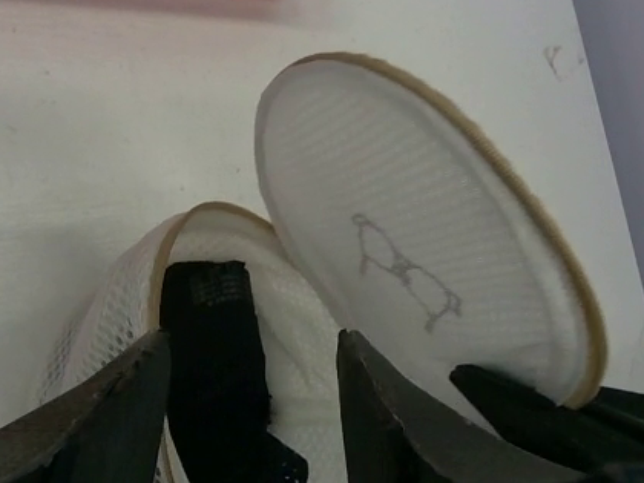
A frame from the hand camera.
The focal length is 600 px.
For the bra, what's the left/right correction for the gripper? Answer in centimetres. Round it.

left by 2

How far is the bra in front of your fingers, counting only the gripper's forward direction? Answer in centimetres. Round it. Number only.

4

